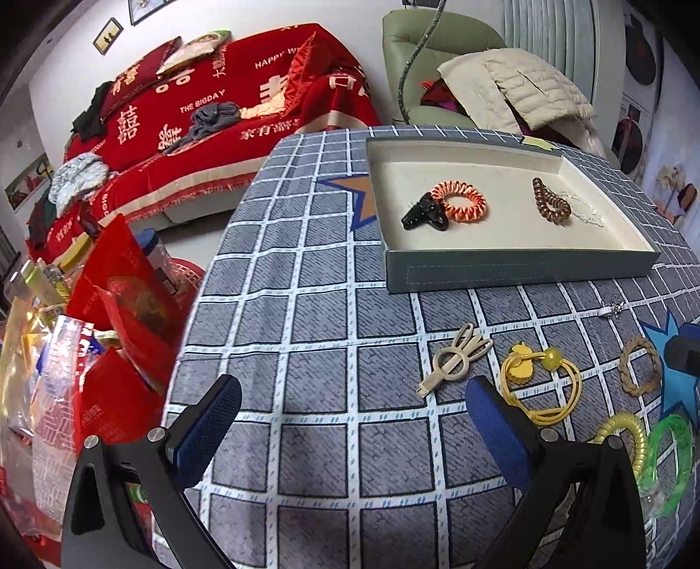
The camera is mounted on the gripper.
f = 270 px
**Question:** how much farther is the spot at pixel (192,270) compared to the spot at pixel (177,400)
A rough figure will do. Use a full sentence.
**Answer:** The front-to-back separation from the spot at pixel (177,400) back to the spot at pixel (192,270) is 15 inches.

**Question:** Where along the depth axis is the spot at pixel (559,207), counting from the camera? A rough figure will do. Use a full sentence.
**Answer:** From where the picture was taken, the spot at pixel (559,207) is about 8 inches away.

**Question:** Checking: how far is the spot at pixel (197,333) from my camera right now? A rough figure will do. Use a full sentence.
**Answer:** The spot at pixel (197,333) is at a depth of 6 inches.

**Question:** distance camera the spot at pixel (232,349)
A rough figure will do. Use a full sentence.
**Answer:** From the lens, the spot at pixel (232,349) is about 6 inches away.

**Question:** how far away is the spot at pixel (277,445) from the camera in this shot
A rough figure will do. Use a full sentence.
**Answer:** Along the camera's viewing axis, the spot at pixel (277,445) is 5 inches out.

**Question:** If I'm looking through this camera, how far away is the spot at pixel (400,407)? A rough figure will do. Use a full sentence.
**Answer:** The z-distance from the camera to the spot at pixel (400,407) is 5 inches.

